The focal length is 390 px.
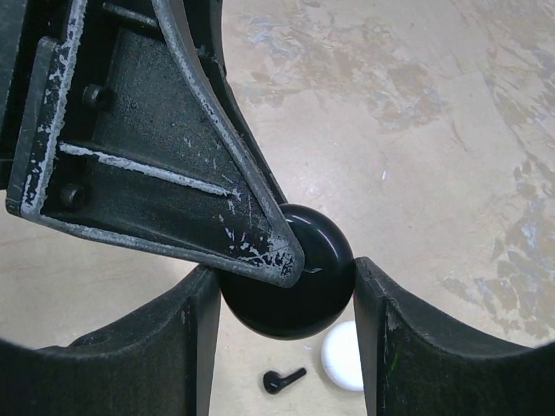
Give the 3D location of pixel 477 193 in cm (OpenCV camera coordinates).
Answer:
(18.4, -1.3, 35.4)

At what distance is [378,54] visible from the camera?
16.41 inches

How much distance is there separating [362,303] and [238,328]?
0.196 metres

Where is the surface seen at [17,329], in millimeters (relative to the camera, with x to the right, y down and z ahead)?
(-196, 92, 297)

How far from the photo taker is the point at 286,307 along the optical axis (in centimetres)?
13.3

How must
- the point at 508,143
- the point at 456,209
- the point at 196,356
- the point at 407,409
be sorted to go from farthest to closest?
the point at 508,143, the point at 456,209, the point at 196,356, the point at 407,409

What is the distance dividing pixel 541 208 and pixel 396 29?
241 millimetres

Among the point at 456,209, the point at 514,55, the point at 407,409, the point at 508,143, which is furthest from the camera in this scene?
the point at 514,55

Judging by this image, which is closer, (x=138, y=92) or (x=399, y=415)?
(x=399, y=415)

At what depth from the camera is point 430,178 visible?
0.359 m

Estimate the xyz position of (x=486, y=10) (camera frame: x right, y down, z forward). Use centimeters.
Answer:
(24.3, -22.9, 45.1)

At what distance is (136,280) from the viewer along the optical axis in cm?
31.4

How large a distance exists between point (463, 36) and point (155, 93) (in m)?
0.429

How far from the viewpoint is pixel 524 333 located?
30.5 cm

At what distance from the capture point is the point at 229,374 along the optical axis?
0.288 metres

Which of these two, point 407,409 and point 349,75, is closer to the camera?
point 407,409

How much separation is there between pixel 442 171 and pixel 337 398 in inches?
8.73

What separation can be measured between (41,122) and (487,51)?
45.9 cm

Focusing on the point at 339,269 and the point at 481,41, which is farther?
the point at 481,41

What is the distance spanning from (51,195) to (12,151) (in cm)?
1.7

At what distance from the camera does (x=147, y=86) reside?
0.377ft

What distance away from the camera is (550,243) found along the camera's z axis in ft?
1.104

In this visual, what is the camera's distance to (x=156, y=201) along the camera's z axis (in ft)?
0.398
